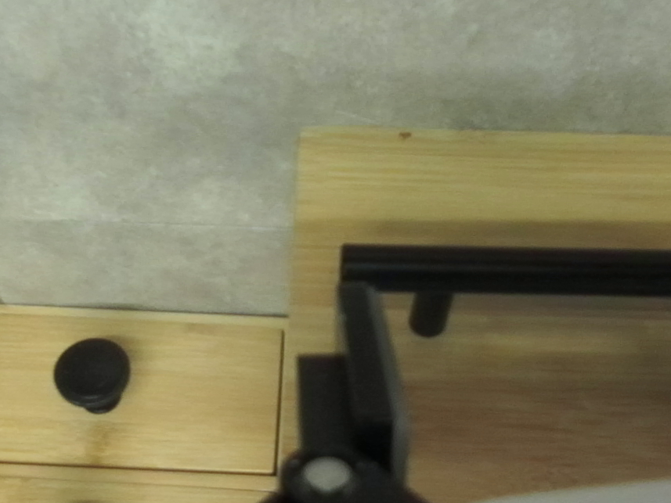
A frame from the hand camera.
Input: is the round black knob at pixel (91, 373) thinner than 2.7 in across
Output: Yes.
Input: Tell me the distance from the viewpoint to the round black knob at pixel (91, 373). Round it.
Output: 35 cm.
